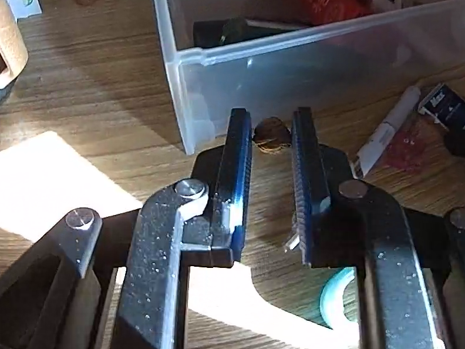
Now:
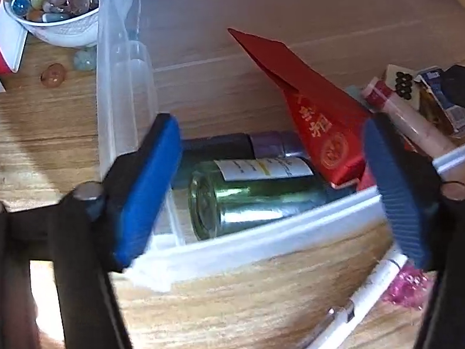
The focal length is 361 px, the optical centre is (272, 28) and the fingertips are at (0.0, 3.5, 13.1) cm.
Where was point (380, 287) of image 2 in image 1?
[382, 144]
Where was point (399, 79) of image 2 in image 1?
out of view
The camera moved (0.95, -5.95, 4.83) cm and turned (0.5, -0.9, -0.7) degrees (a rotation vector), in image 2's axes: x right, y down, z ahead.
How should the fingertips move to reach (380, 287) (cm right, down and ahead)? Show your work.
Match in image 1: (382, 144)
Lens distortion: too large to triangulate
Depth by eye ≈ 13.8 cm
Right of the camera ≈ 5.3 cm
Down from the camera ≈ 12.7 cm
From the fingertips = (right, down, depth) - fingertips = (5.3, 12.7, 13.8) - (0.0, 3.5, 13.1) = (5.3, 9.2, 0.7) cm
Would closing now pinch that exact spot? no
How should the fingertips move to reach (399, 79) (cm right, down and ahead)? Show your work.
Match in image 1: out of view, so can't triangulate
Depth by eye ≈ 22.5 cm
Right of the camera ≈ 8.3 cm
Down from the camera ≈ 3.3 cm
From the fingertips = (right, down, depth) - fingertips = (8.3, 3.3, 22.5) - (0.0, 3.5, 13.1) = (8.3, -0.2, 9.4) cm
Would closing now pinch that exact spot? no
